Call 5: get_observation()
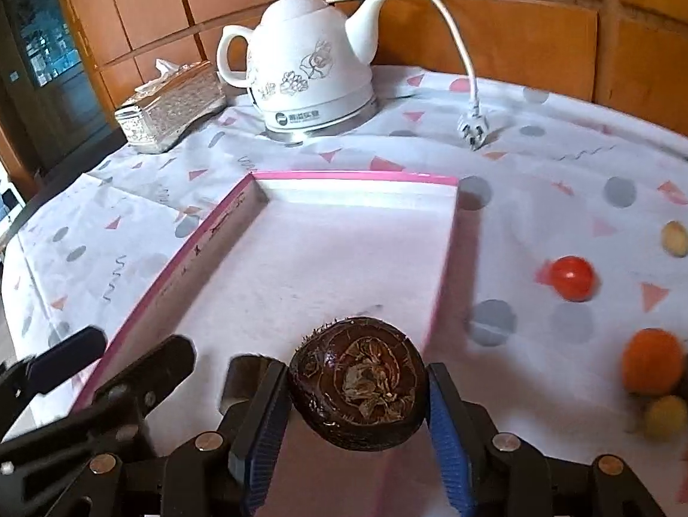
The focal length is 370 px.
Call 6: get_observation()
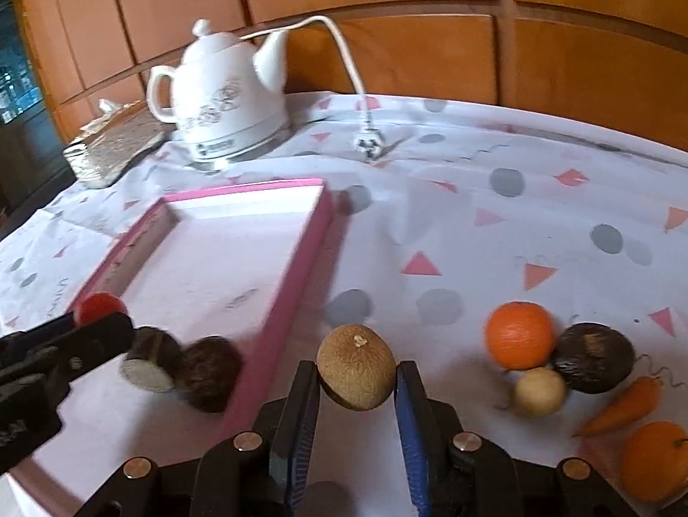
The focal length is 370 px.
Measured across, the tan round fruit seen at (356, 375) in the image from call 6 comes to 28 millimeters.
